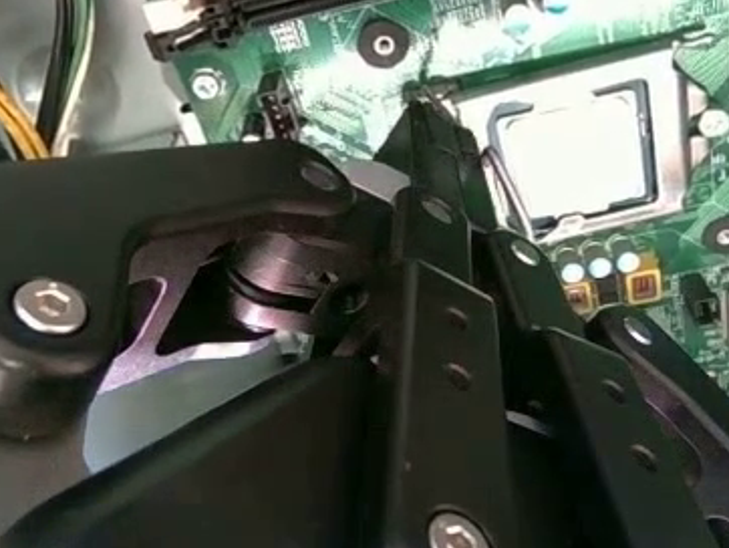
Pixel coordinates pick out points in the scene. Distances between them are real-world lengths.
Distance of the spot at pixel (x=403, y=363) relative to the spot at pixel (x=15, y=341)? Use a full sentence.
The estimated distance from the spot at pixel (x=403, y=363) to the spot at pixel (x=15, y=341) is 3.7cm.
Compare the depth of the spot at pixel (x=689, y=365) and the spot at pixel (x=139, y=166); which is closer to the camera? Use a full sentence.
Between the spot at pixel (x=139, y=166) and the spot at pixel (x=689, y=365), the nearer to the camera turns out to be the spot at pixel (x=139, y=166).
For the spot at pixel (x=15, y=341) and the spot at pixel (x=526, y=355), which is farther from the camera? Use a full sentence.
Depth comparison of the spot at pixel (x=15, y=341) and the spot at pixel (x=526, y=355): the farther is the spot at pixel (x=526, y=355).
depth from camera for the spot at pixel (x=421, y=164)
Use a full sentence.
Relative to the camera, the spot at pixel (x=421, y=164) sits at a depth of 13.9cm.
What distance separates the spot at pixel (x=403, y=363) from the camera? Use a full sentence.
In camera coordinates, the spot at pixel (x=403, y=363) has a depth of 8.4cm.
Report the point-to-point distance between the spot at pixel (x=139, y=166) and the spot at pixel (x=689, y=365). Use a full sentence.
Between the spot at pixel (x=139, y=166) and the spot at pixel (x=689, y=365), the distance is 8.4cm.
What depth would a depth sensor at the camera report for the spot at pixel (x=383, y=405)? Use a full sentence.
The depth of the spot at pixel (x=383, y=405) is 8.0cm.
